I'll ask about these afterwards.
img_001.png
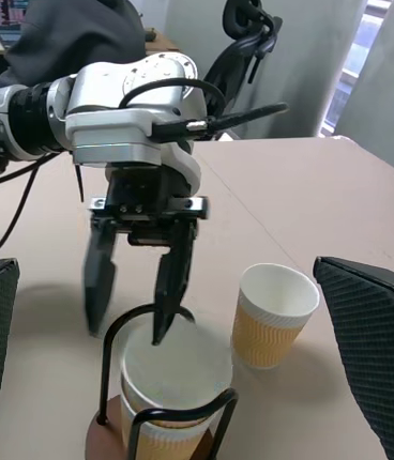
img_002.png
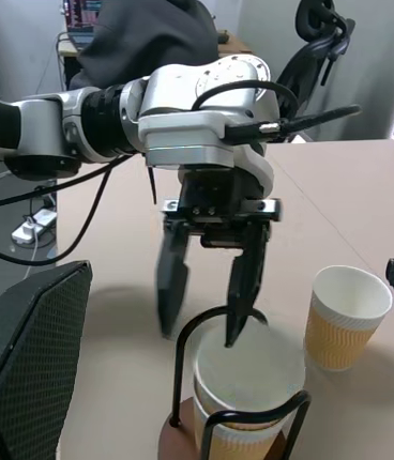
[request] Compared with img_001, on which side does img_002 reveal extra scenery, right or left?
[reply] left
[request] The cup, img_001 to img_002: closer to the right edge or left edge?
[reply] right edge
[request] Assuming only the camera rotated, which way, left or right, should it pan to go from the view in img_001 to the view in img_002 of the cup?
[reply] left
